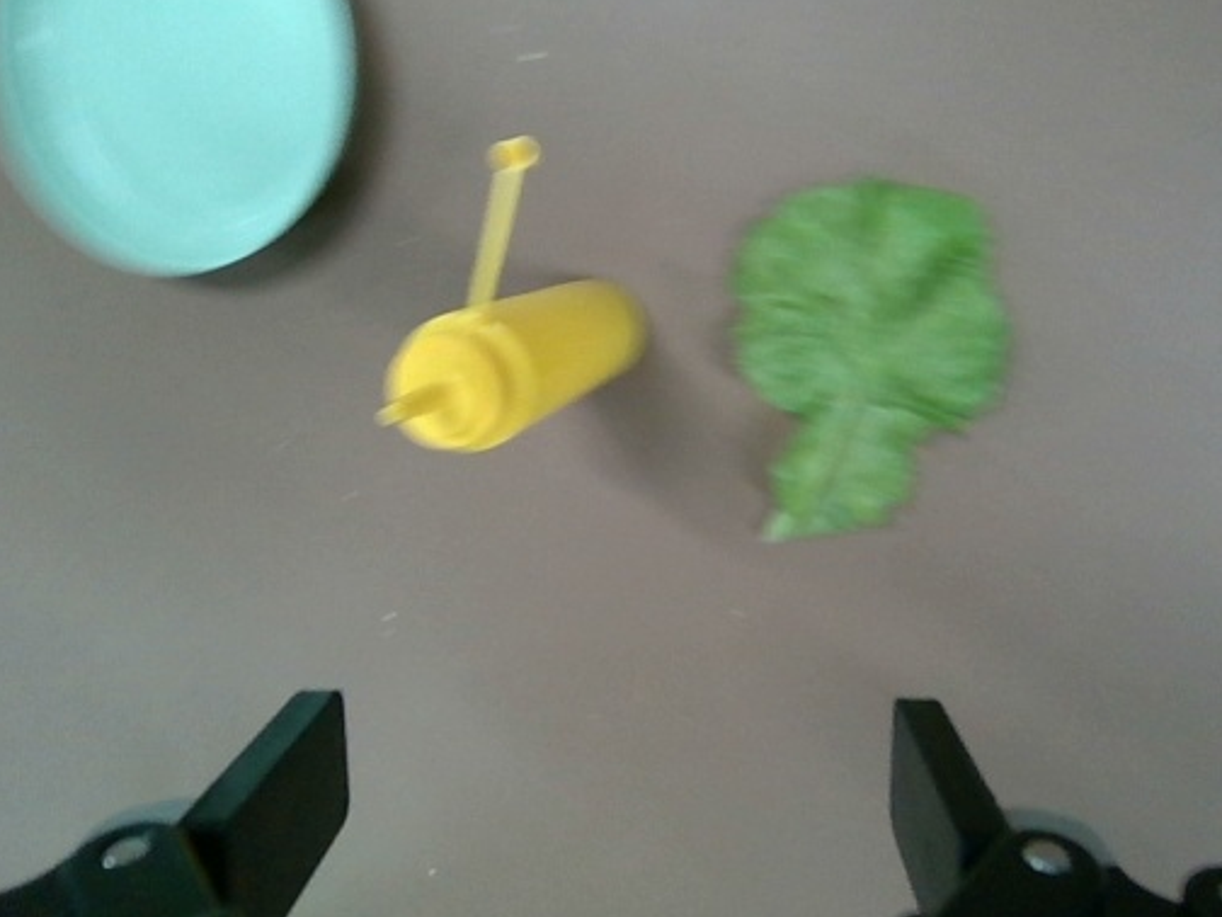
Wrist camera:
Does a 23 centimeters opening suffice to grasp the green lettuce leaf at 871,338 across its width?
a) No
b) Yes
b
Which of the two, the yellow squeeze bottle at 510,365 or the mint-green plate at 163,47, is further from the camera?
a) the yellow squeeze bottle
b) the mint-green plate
b
